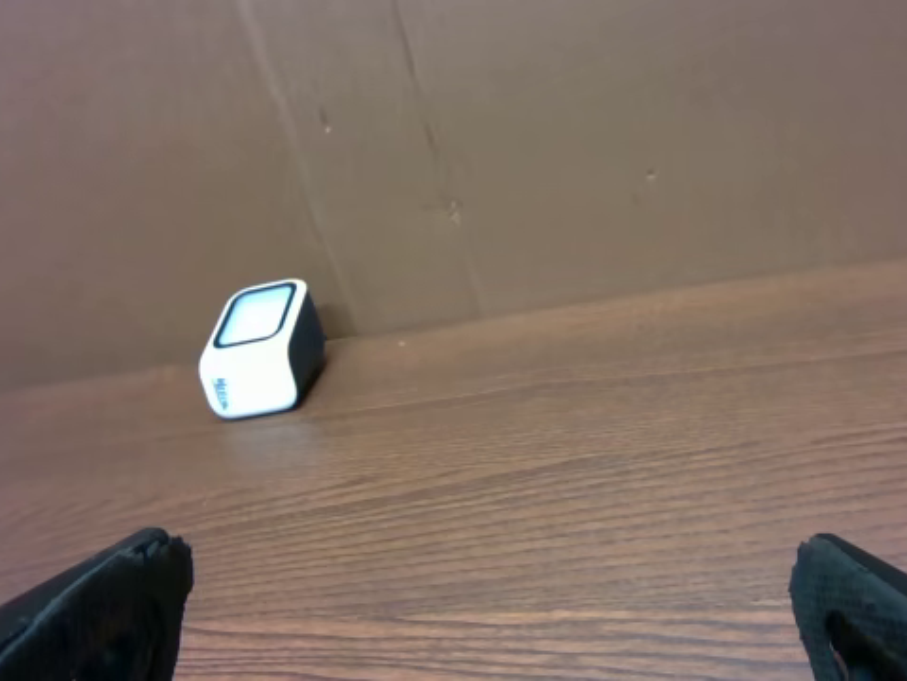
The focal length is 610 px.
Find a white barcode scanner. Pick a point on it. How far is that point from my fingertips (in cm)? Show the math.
Where the fingertips would meet: at (501, 563), depth ≈ 9.5 cm
White barcode scanner: at (263, 356), depth ≈ 54.9 cm
Ahead = object depth - fingertip depth = 54.9 - 9.5 = 45.4 cm
Right of the fingertips ≈ -21.5 cm
Down from the fingertips ≈ -1.8 cm
Straight-line distance = √(ahead² + right² + down²) = √(45.4² + (-21.5)² + (-1.8)²) = 50.3 cm
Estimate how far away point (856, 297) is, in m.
0.513
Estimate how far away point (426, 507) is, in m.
0.400
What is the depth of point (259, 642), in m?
0.331
